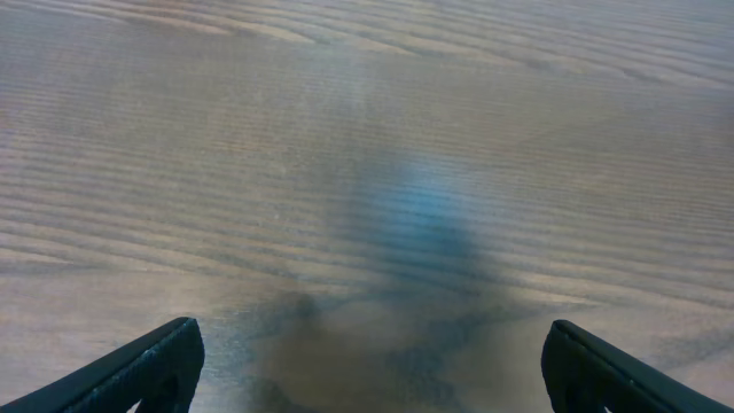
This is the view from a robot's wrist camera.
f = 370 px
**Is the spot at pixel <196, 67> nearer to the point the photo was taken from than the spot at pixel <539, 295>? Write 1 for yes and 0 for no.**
0

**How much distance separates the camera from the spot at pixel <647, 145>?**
253 mm.

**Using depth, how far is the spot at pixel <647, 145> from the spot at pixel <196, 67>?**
313 mm.

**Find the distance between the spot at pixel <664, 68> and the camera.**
296 mm.

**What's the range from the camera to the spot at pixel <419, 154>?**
232 mm.

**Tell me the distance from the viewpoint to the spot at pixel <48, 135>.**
215 mm.

